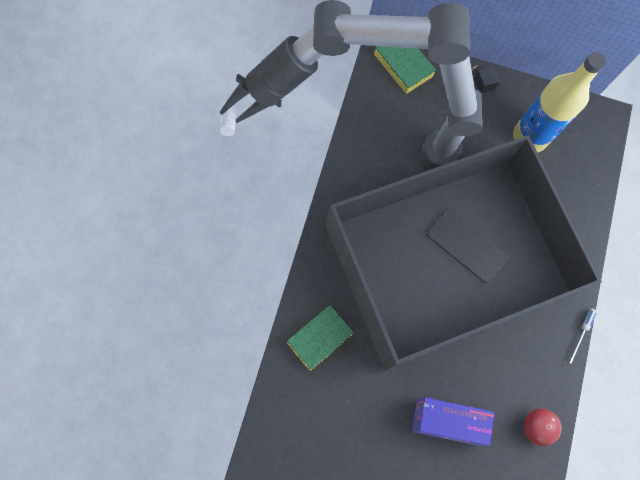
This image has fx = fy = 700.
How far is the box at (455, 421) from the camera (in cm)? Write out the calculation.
True size: about 13.2 cm
Opposite edges: (415, 413), (491, 429)
Apparent size = sqrt((491 - 415)^2 + (429 - 413)^2) = 78 px
Distance = focal length * true size / apparent size = 700 * 13.2 / 78 = 118.5 cm
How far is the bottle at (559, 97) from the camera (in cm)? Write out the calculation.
True size: about 7.3 cm
Opposite edges: (546, 87), (578, 112)
Apparent size = sqrt((578 - 546)^2 + (112 - 87)^2) = 41 px
Distance = focal length * true size / apparent size = 700 * 7.3 / 41 = 124.6 cm
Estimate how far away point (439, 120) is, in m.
1.441
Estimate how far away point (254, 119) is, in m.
2.227
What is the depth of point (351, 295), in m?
1.328
